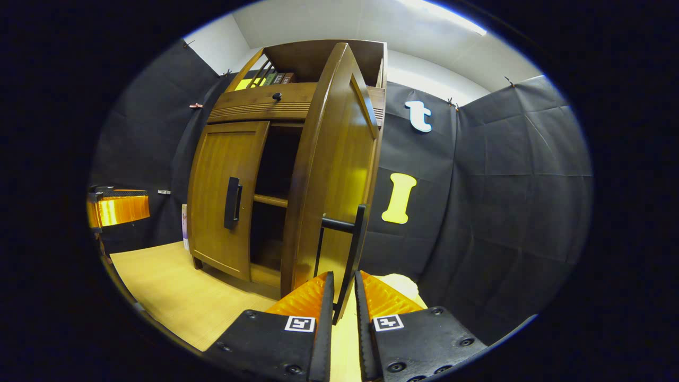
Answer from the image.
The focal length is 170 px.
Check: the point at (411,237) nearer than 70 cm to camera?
no
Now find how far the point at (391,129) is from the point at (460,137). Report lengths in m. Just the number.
0.504
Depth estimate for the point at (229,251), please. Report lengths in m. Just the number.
0.397
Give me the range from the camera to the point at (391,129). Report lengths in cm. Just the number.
92.3
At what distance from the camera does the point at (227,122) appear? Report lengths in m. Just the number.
0.395
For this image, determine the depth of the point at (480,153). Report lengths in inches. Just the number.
27.6
